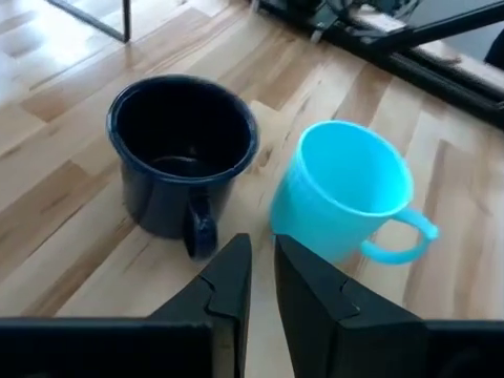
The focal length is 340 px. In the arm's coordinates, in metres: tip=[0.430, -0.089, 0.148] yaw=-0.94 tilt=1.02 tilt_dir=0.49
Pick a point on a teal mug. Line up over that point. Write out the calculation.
Teal mug: pixel (344, 190)
Going straight down, the gripper lands at: (198, 359)
Offset right in the picture ≈ 0.114 m
Offset up in the picture ≈ 0.132 m
Picture right, in the arm's axes = (cos(yaw), sin(yaw)) = (cos(-0.94), sin(-0.94)) = (0.590, -0.808)
Picture up, in the arm's axes = (-sin(yaw), cos(yaw)) = (0.808, 0.590)
Move = offset right × picture right + offset up × picture up = 0.114 × (0.590, -0.808) + 0.132 × (0.808, 0.590) = (0.174, -0.014) m
New position = tip + move = (0.430, -0.089) + (0.174, -0.014) = (0.604, -0.103) m
Distance to move = √(0.174² + (-0.014)²) = 0.175 m
Lined up to begin with (within 0.02 m)? 0.175 ≥ 0.02, so no
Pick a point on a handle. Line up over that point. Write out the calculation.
Handle: pixel (200, 230)
Going straight down, the gripper lands at: (198, 359)
Offset right in the picture ≈ -0.013 m
Offset up in the picture ≈ 0.060 m
Picture right, in the arm's axes = (cos(yaw), sin(yaw)) = (cos(-0.94), sin(-0.94)) = (0.590, -0.808)
Picture up, in the arm's axes = (-sin(yaw), cos(yaw)) = (0.808, 0.590)
Move = offset right × picture right + offset up × picture up = -0.013 × (0.590, -0.808) + 0.060 × (0.808, 0.590) = (0.041, 0.046) m
New position = tip + move = (0.430, -0.089) + (0.041, 0.046) = (0.471, -0.043) m
Distance to move = √(0.041² + 0.046²) = 0.062 m
Lined up to begin with (within 0.02 m)? 0.062 ≥ 0.02, so no
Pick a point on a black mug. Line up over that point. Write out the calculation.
Black mug: pixel (182, 126)
Going straight down, the gripper lands at: (198, 359)
Offset right in the picture ≈ -0.033 m
Offset up in the picture ≈ 0.172 m
Picture right, in the arm's axes = (cos(yaw), sin(yaw)) = (cos(-0.94), sin(-0.94)) = (0.590, -0.808)
Picture up, in the arm's axes = (-sin(yaw), cos(yaw)) = (0.808, 0.590)
Move = offset right × picture right + offset up × picture up = -0.033 × (0.590, -0.808) + 0.172 × (0.808, 0.590) = (0.120, 0.128) m
New position = tip + move = (0.430, -0.089) + (0.120, 0.128) = (0.550, 0.039) m
Distance to move = √(0.120² + 0.128²) = 0.175 m
Lined up to begin with (within 0.02 m)? 0.175 ≥ 0.02, so no
